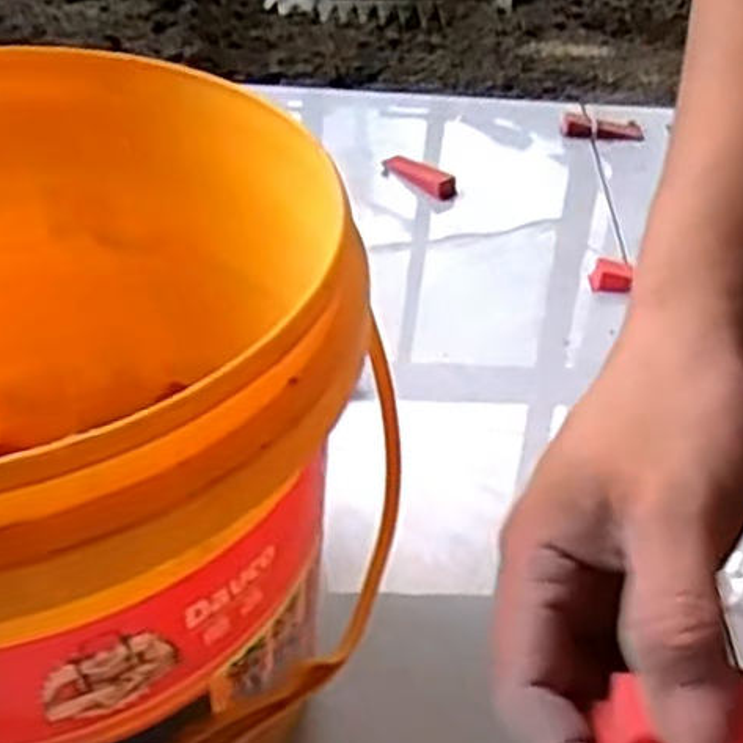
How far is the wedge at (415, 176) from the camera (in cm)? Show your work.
Endpoints: (386, 158), (456, 196)
Physical span ~ 6.4 cm
Apparent span = sqrt((456 - 386)**2 + (196 - 158)**2) = 80 px
Focal length ~ 1010 px
Depth = focal length * physical span / apparent span = 1010 * 6.4 / 80 = 80.8 cm
